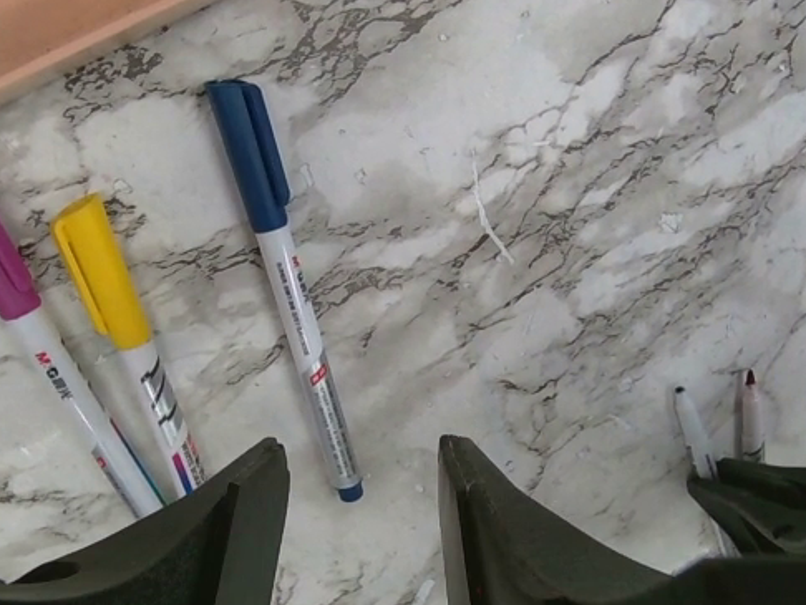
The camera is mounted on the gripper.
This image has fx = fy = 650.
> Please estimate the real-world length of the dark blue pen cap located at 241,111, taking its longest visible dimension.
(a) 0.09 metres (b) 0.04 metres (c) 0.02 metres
b
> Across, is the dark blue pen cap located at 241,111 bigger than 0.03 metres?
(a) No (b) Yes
a
